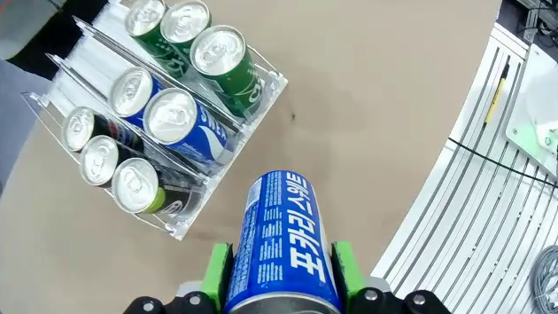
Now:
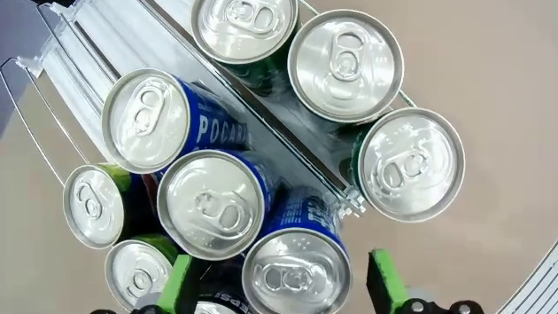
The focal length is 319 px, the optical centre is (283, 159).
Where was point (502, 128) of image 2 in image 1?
[352, 62]
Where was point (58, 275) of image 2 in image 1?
[56, 249]
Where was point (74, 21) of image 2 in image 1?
[69, 68]
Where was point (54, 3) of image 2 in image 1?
[55, 55]
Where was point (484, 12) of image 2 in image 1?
out of view
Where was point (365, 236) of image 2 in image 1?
[261, 156]
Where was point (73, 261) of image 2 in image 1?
[67, 231]
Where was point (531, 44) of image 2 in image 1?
[368, 3]
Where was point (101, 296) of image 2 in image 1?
[87, 255]
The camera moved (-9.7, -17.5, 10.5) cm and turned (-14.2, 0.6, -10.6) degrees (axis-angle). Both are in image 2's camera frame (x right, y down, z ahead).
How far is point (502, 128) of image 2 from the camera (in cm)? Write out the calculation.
In image 1: (352, 62)
Lens distortion: too large to triangulate
Depth ~ 26.2 cm
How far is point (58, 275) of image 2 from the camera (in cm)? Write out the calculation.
In image 1: (56, 249)
Lens distortion: too large to triangulate
Depth ~ 31.4 cm
